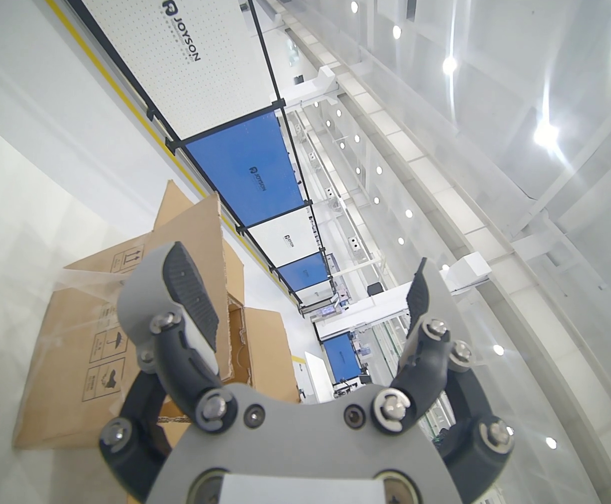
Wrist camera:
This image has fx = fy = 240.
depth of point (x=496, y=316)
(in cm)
The distance between the lens and point (x=496, y=316) is 764 cm.

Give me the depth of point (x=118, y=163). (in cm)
From the lens, point (x=118, y=163) is about 147 cm away.

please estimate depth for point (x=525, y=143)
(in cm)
Point (x=525, y=143) lies at roughly 602 cm from the camera.

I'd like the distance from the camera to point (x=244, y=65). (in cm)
The distance between the camera and point (x=244, y=65) comes out to 190 cm.

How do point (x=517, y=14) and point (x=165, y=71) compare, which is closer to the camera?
From the camera's viewpoint, the closer of point (x=517, y=14) and point (x=165, y=71) is point (x=165, y=71).

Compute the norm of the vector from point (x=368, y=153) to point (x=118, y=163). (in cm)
The actual distance between point (x=368, y=153) and point (x=118, y=163) is close to 1069 cm.

